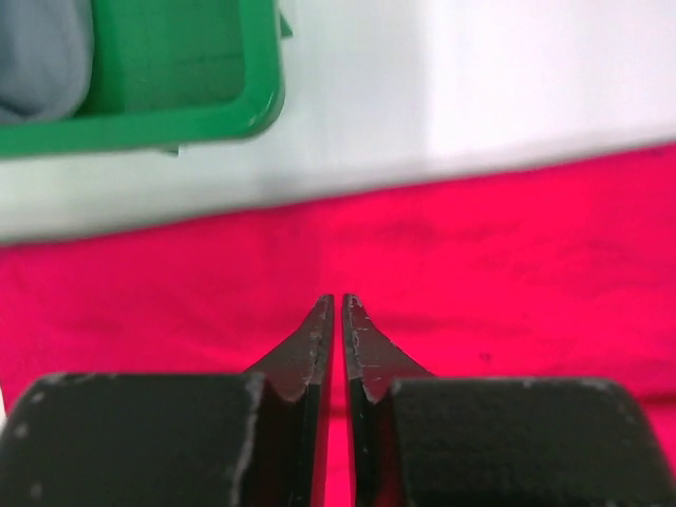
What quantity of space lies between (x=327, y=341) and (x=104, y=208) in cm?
16.3

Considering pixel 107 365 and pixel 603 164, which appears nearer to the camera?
pixel 603 164

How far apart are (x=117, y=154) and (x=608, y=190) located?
0.754 feet

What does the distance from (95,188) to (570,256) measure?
0.230 meters

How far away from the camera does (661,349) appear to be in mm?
181

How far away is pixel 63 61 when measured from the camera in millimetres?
193

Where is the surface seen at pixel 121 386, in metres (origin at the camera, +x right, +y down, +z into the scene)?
(-0.018, 0.011, 0.034)

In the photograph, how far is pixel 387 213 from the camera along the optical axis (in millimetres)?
191

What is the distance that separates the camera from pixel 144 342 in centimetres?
21.2

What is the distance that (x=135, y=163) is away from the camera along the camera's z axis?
0.203m

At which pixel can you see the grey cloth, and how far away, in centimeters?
[37, 54], 19.4 centimeters

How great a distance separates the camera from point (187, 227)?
0.201 m

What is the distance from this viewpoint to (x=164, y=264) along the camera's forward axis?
205mm

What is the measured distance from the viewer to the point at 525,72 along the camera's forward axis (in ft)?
0.577

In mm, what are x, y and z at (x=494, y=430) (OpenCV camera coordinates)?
(12, 14, 32)

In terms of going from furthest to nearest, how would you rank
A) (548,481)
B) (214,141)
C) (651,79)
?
(651,79)
(214,141)
(548,481)

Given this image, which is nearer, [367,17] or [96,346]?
[367,17]

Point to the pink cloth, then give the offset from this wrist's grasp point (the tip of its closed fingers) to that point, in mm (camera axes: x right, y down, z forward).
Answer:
(475, 265), offset (65, -11, 38)

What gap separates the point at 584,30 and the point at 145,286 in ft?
0.762
